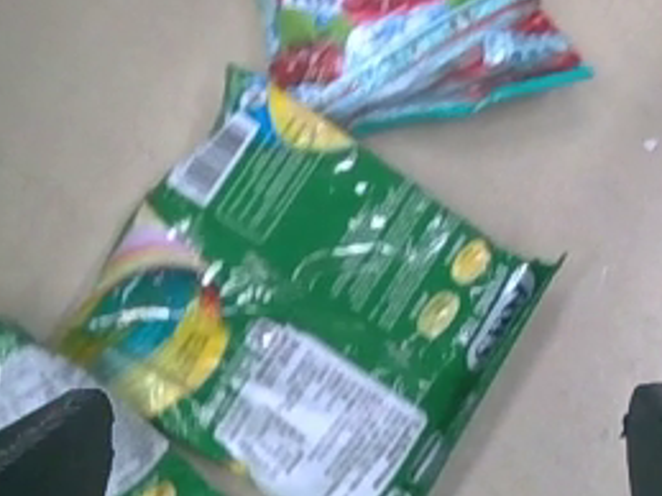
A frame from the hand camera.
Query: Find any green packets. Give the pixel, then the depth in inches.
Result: (323, 313), 14 inches
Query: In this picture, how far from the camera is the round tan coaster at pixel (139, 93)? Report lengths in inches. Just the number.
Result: Not in view
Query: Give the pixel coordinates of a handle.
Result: Not visible
